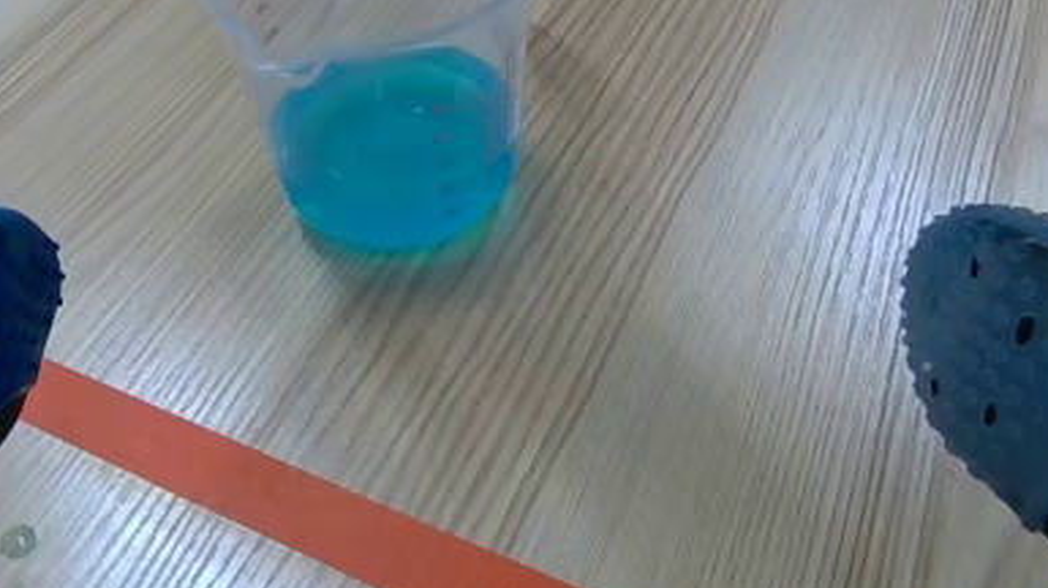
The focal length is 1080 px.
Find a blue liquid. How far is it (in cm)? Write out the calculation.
Pixel: (398, 145)
Endpoints: (280, 171), (512, 134)
Size in the image = sqrt((512 - 280)**2 + (171 - 134)**2) = 235 px
True size ~ 6.7 cm
Depth = focal length * true size / size in the image = 1080 * 6.7 / 235 = 30.8 cm
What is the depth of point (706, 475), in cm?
26.2
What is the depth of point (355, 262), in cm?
32.6
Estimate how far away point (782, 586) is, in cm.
24.0
